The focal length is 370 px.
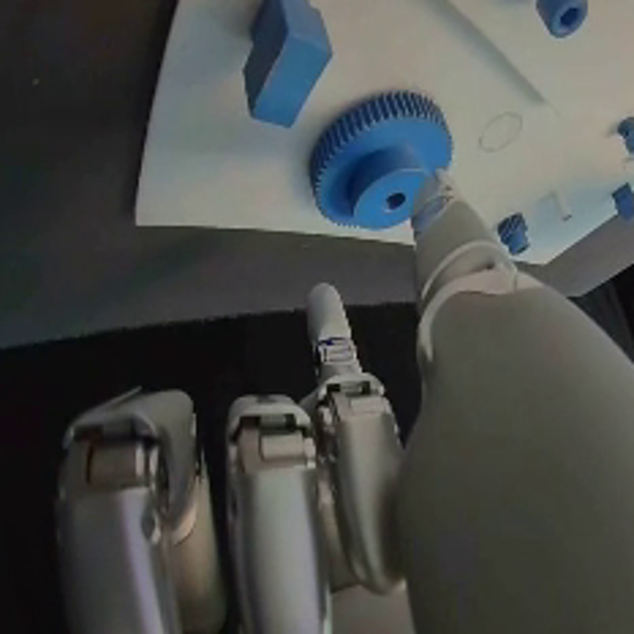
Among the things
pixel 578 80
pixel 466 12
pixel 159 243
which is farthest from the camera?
pixel 159 243

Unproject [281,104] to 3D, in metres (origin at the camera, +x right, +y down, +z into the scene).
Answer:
(-0.010, -0.042, 0.087)

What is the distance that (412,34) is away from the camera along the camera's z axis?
0.337 ft

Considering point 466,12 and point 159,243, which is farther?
point 159,243

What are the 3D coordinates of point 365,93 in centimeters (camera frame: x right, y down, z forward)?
(1.4, -6.3, 12.1)

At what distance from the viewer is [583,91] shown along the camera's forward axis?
11.7cm

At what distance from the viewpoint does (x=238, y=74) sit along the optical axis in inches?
4.14

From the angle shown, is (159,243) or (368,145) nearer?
(368,145)

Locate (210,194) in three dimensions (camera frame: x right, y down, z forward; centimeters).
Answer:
(-4.4, -3.9, 14.6)

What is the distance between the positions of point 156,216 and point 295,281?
11.0 centimetres

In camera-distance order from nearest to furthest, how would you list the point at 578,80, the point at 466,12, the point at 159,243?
the point at 466,12 < the point at 578,80 < the point at 159,243

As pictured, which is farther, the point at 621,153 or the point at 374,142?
the point at 621,153

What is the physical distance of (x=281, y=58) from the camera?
7.7 centimetres

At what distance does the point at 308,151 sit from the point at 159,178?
56 mm

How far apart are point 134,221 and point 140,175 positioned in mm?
27

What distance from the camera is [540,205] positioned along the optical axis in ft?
0.746

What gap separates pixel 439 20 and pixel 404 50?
0.014m

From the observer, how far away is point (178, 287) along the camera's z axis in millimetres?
201

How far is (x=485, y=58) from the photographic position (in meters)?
0.114

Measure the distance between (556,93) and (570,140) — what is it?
6.8 centimetres

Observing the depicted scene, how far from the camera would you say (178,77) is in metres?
0.100

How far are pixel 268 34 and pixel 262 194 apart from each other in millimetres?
75

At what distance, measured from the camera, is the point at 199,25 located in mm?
89
